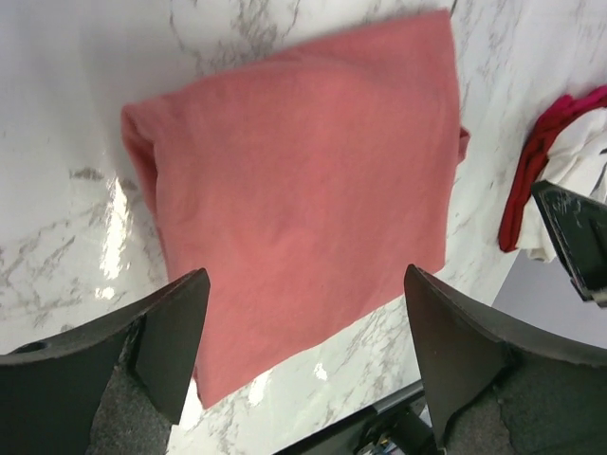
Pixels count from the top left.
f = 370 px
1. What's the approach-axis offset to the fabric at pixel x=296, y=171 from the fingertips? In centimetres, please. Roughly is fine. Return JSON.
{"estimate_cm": 9}
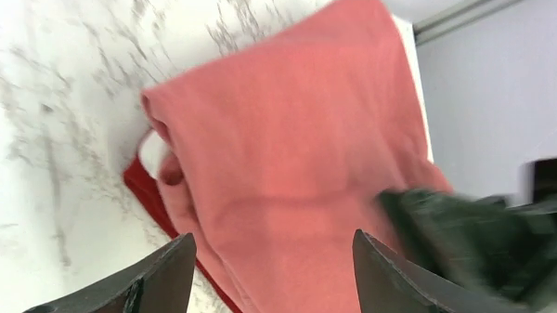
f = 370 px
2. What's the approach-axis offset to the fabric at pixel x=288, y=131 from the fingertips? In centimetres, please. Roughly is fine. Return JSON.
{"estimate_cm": 12}
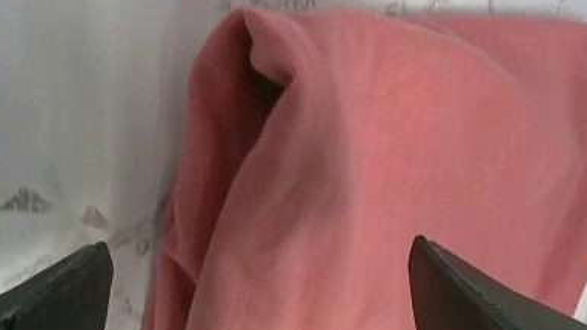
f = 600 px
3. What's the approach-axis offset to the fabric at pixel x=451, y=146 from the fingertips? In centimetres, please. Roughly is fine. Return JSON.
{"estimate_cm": 7}
